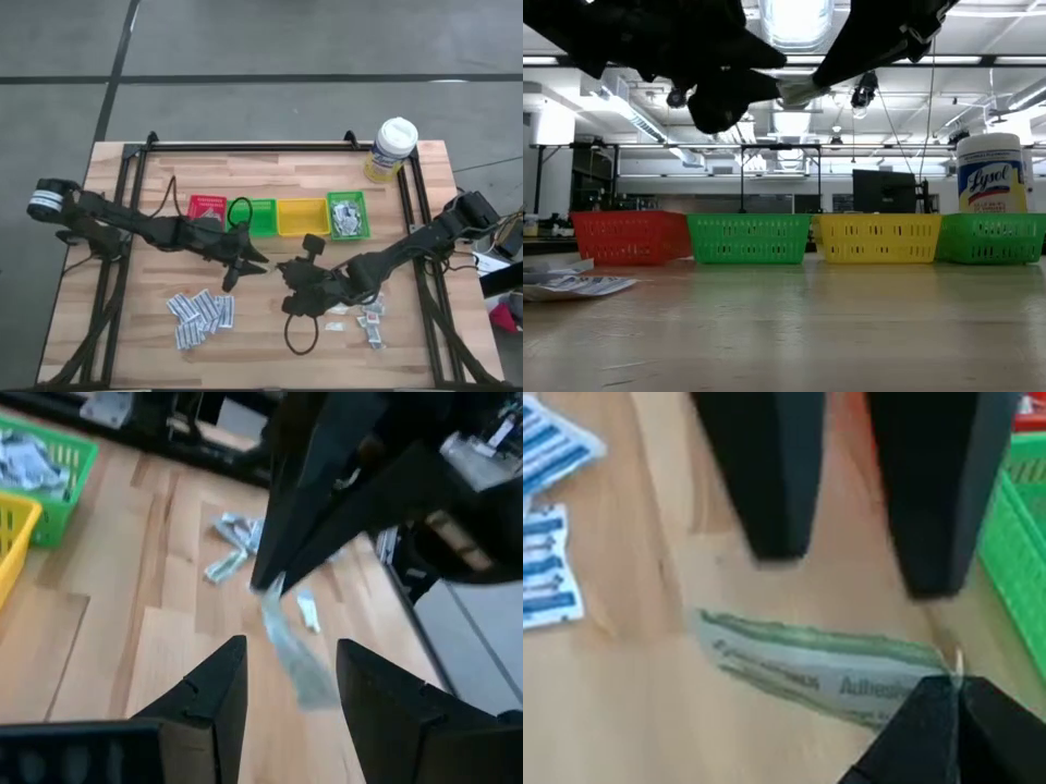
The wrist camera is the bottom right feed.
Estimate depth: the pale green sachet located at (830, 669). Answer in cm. 11.9 cm
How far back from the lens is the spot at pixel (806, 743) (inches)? 10.6 in
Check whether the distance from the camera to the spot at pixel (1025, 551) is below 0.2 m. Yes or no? no
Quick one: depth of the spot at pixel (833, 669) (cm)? 11.9 cm
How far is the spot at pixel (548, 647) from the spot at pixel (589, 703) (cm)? 2.8 cm
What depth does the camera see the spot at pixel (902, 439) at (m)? 0.140 m
